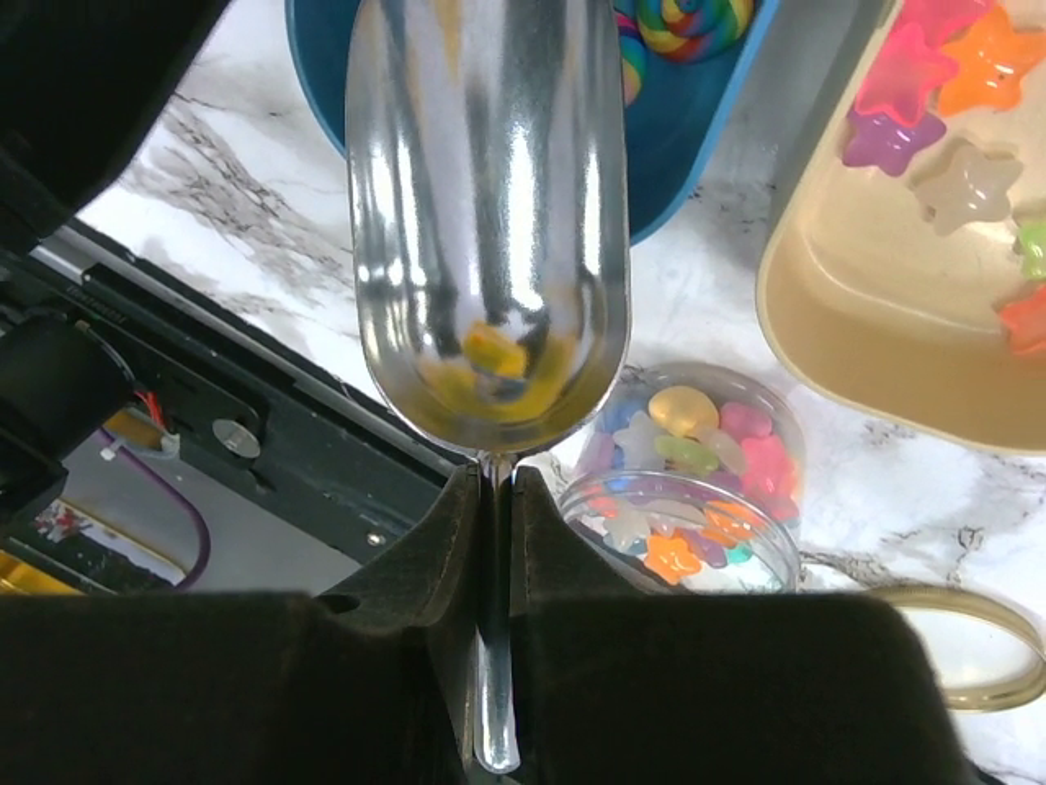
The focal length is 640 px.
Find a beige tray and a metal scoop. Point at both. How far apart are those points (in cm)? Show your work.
Beige tray: at (850, 309), depth ≈ 18.3 cm
Metal scoop: at (491, 215), depth ≈ 12.9 cm
Gap across the image ≈ 10.1 cm
Depth gap = 18.3 - 12.9 = 5.4 cm
Straight-line distance = √(gap across the image² + depth gap²) = √(10.1² + 5.4²) = 11.5 cm
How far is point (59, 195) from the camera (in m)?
0.10
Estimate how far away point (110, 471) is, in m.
0.48
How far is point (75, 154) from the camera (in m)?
0.10
